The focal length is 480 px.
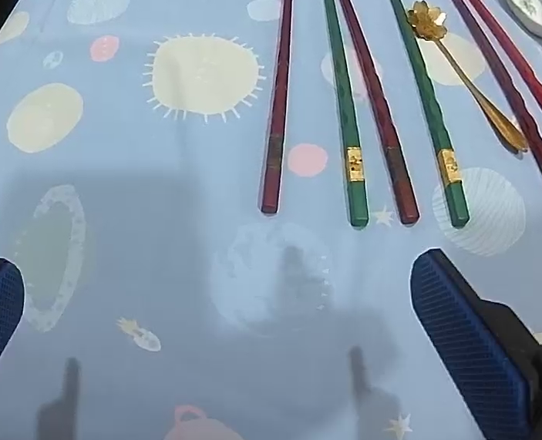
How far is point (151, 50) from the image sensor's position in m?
0.260

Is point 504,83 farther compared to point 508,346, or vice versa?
point 504,83

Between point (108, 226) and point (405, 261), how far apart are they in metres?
0.132

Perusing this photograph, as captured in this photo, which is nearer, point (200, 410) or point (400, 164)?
point (200, 410)

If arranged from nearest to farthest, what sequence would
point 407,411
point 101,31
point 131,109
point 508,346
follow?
point 508,346, point 407,411, point 131,109, point 101,31

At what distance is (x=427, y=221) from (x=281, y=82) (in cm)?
10.7

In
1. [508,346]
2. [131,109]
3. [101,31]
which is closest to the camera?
[508,346]

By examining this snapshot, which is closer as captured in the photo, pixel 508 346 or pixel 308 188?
pixel 508 346

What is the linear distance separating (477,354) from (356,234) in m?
0.122

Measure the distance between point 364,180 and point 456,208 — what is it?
0.149 ft

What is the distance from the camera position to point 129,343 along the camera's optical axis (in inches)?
7.15

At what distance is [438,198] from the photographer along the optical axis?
0.706 ft

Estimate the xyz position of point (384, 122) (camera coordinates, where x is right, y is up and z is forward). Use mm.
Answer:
(58, 48, 233)

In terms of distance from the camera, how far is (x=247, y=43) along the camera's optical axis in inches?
10.39

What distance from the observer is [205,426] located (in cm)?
16.7

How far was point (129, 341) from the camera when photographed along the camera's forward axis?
182mm

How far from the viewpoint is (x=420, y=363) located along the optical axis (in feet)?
0.588

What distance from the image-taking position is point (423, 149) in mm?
228

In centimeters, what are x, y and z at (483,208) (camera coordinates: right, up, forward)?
(10.2, 0.1, 21.2)

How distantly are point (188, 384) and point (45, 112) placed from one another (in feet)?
0.550

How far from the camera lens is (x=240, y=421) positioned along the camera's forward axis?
0.169 metres

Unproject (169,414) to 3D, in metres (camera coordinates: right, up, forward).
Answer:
(-0.036, -0.076, 0.169)

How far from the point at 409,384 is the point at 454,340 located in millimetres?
86
